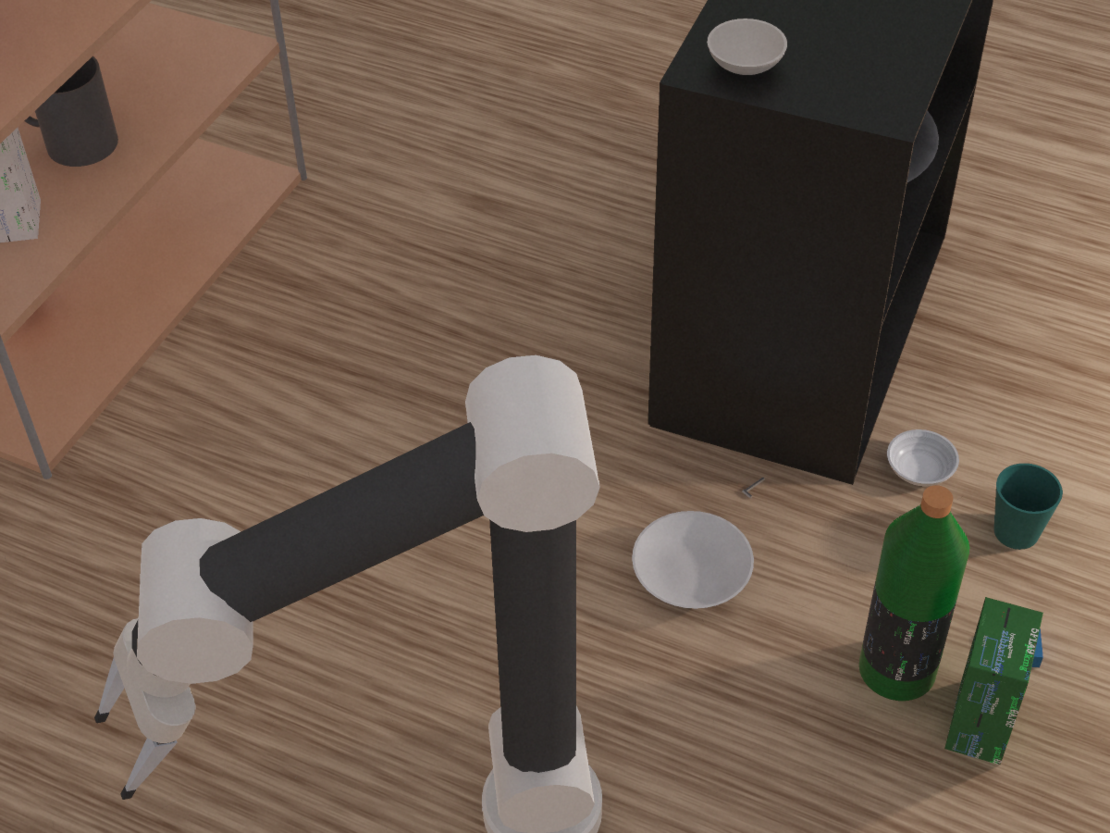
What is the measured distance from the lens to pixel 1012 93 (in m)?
2.662

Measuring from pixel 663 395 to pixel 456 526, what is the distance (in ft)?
2.597

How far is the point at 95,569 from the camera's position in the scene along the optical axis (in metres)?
2.086

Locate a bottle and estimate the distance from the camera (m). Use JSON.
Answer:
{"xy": [914, 598], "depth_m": 1.800}

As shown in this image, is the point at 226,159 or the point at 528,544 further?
the point at 226,159

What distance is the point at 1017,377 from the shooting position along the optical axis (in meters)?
2.269

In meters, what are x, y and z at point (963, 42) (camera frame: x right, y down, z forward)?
(0.522, -0.478, 2.204)

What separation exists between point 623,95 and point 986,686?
1.225 metres

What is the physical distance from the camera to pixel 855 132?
1764 millimetres

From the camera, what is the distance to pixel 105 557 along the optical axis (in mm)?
2098

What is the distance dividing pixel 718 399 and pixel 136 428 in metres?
0.752

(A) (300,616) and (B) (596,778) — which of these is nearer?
(B) (596,778)

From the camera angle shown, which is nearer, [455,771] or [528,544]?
[528,544]

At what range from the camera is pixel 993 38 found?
2757 millimetres

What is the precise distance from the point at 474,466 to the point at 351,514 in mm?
115

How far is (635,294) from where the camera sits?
7.821 feet

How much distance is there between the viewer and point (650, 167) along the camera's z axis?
2561 millimetres

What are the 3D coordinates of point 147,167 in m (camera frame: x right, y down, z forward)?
(-0.520, -0.317, 2.201)
